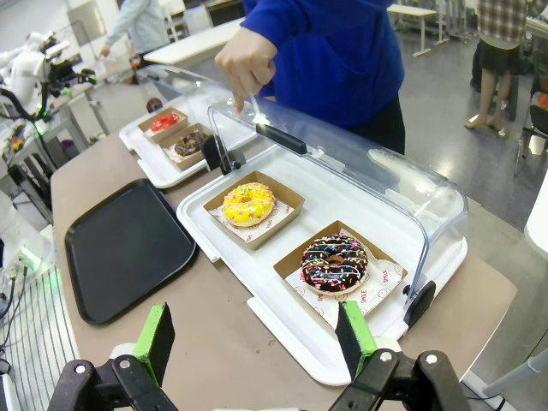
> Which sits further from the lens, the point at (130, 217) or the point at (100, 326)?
The point at (130, 217), by depth.
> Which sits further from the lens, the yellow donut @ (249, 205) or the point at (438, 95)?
The point at (438, 95), by depth.
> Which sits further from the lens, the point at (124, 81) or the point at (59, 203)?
The point at (124, 81), by depth.
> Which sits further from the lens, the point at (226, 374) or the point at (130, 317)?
The point at (130, 317), by depth.
